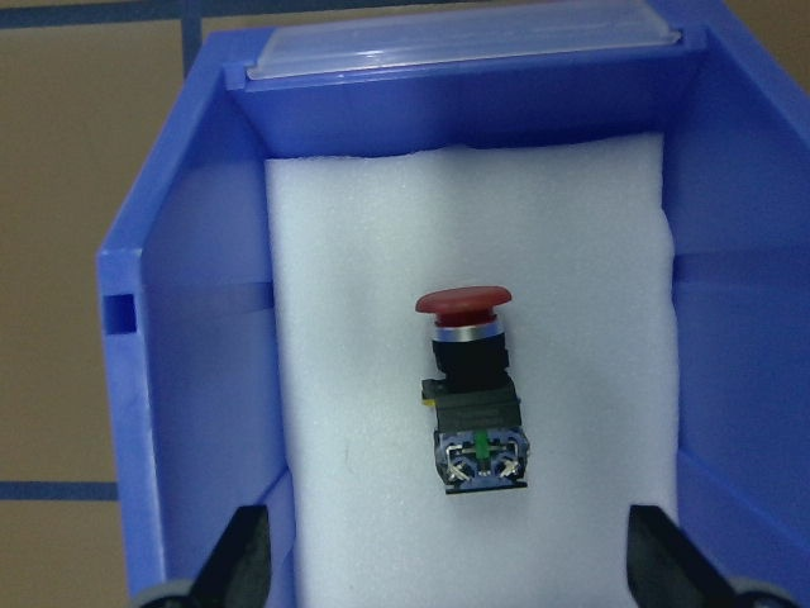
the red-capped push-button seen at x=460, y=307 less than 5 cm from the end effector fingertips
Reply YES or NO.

NO

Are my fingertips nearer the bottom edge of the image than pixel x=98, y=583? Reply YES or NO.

NO

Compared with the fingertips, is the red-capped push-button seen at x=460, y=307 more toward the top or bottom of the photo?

top

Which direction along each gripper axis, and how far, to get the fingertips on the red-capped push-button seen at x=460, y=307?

0.6 cm to the right, then 5.0 cm up, then 6.6 cm forward

